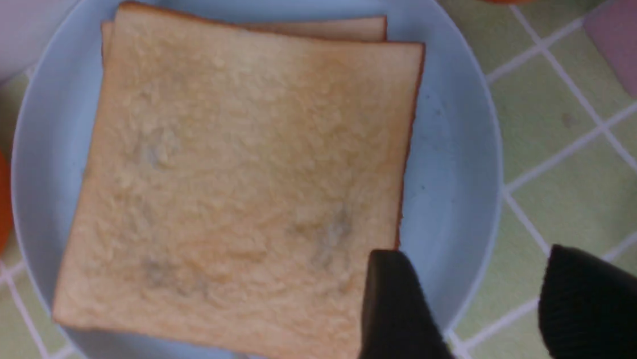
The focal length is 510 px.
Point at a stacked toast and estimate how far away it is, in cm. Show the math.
Position in the image: (245, 176)
Edge pixels: (89, 151), (401, 199)
Apparent size = sqrt((401 - 89)^2 + (199 - 151)^2) = 316 px
Actual size: about 11.5 cm
Depth = focal length * actual size / apparent size = 510 * 11.5 / 316 = 18.6 cm
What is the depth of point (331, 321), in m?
0.174
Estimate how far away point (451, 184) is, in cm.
20.2
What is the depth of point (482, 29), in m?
0.219
